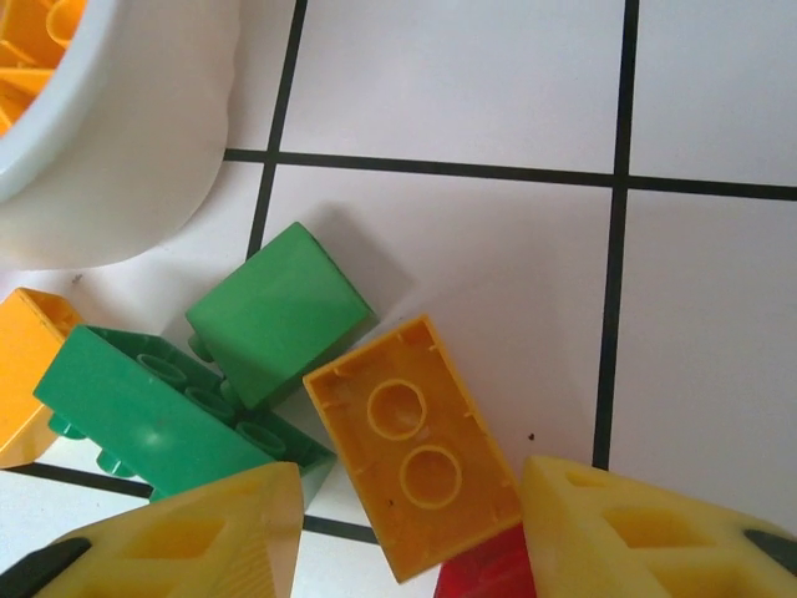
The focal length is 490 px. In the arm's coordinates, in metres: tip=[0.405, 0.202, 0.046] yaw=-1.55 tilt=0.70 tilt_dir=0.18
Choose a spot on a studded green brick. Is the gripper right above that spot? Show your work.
Studded green brick: pixel (150, 411)
Where the gripper would land: (426, 468)
Error right in the picture: about -0.057 m
Error up in the picture: about 0.014 m
Picture right, in the arm's axes = (cos(yaw), sin(yaw)) = (cos(-1.55), sin(-1.55)) = (0.021, -1.000)
Picture up, in the arm's axes = (-sin(yaw), cos(yaw)) = (1.000, 0.021)
Move = error right * picture right + error up * picture up = -0.057 * (0.021, -1.000) + 0.014 * (1.000, 0.021) = (0.013, 0.057) m
New position = tip + move = (0.405, 0.202) + (0.013, 0.057) = (0.418, 0.259) m
Distance to move = sqrt(0.013^2 + 0.057^2) = 0.058 m
Lined up (within 0.02 m)? 0.058 >= 0.02, so no
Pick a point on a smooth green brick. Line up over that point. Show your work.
Smooth green brick: pixel (280, 312)
Where the gripper would land: (426, 468)
Error right in the picture: about -0.033 m
Error up in the picture: about 0.039 m
Picture right, in the arm's axes = (cos(yaw), sin(yaw)) = (cos(-1.55), sin(-1.55)) = (0.021, -1.000)
Picture up, in the arm's axes = (-sin(yaw), cos(yaw)) = (1.000, 0.021)
Move = error right * picture right + error up * picture up = -0.033 * (0.021, -1.000) + 0.039 * (1.000, 0.021) = (0.038, 0.034) m
New position = tip + move = (0.405, 0.202) + (0.038, 0.034) = (0.443, 0.236) m
Distance to move = sqrt(0.038^2 + 0.034^2) = 0.051 m
Lined up to begin with (within 0.02 m)? 0.051 >= 0.02, so no
